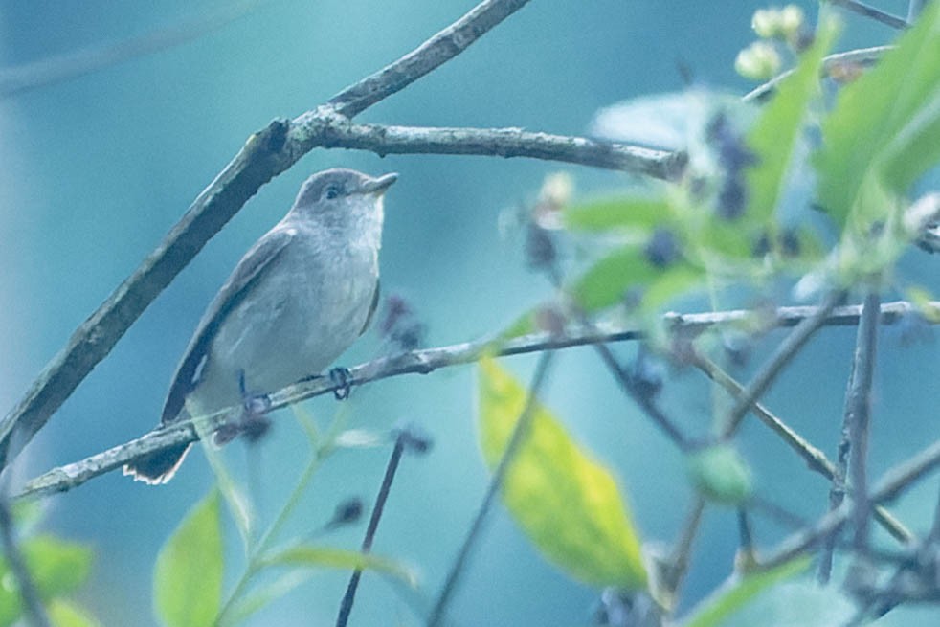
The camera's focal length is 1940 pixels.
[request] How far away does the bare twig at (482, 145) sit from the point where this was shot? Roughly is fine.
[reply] 56 cm
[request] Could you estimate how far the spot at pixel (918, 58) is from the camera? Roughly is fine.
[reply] 28 cm
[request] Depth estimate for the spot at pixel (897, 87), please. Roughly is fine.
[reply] 28 cm
